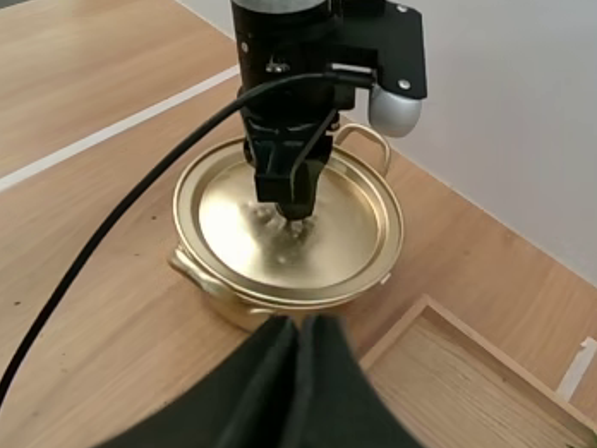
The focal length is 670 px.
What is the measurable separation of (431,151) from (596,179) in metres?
0.166

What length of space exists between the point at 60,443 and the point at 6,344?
8.3 centimetres

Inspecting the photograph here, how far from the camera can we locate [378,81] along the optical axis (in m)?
0.370

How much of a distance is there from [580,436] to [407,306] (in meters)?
0.162

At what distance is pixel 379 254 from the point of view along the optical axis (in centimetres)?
48.4

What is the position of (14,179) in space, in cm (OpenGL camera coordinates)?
(-23.1, 3.8, -57.3)

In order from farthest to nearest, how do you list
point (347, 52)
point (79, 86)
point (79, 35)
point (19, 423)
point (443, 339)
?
point (79, 35), point (79, 86), point (443, 339), point (19, 423), point (347, 52)

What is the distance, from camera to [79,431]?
17.58 inches

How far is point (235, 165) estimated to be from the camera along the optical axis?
1.740 feet

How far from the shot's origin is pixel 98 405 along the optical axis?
45.9 centimetres

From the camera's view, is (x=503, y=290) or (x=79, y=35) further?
(x=79, y=35)

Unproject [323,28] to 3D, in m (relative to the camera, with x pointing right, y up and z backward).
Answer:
(0.014, 0.113, -0.378)

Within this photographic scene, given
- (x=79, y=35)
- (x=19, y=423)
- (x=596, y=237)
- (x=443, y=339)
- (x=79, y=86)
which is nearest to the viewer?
(x=19, y=423)

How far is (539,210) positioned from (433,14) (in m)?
0.203

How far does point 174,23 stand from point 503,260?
1.480 ft

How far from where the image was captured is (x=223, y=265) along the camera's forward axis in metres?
0.456

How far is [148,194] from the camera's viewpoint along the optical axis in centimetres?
58.6

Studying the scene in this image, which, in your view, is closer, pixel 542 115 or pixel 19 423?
pixel 19 423

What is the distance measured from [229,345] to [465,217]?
0.854 ft

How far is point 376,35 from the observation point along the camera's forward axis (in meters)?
0.388

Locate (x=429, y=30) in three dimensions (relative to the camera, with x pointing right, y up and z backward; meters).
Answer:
(0.117, 0.173, -0.572)

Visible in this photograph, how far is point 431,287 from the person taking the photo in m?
0.564

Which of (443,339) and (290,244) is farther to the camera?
(443,339)
